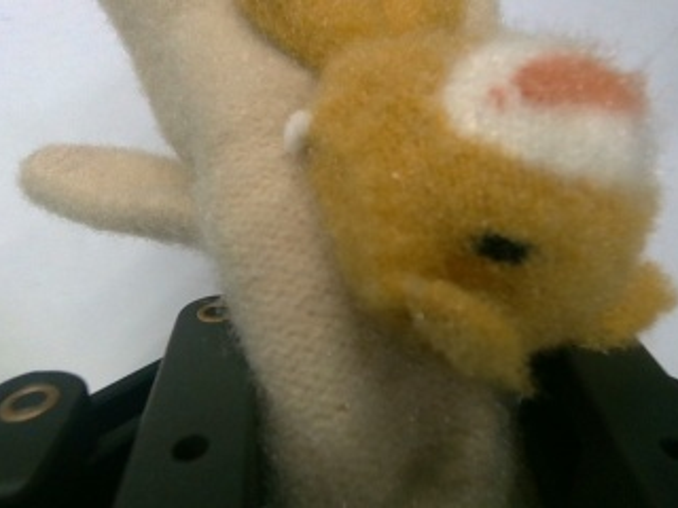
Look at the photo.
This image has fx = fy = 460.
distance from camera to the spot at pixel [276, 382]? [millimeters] 65
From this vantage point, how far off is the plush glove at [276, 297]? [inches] 2.6
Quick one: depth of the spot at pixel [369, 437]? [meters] 0.065
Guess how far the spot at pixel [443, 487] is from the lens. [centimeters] 6.8
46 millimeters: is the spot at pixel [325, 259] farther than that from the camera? yes
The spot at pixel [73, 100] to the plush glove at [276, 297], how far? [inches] 8.1
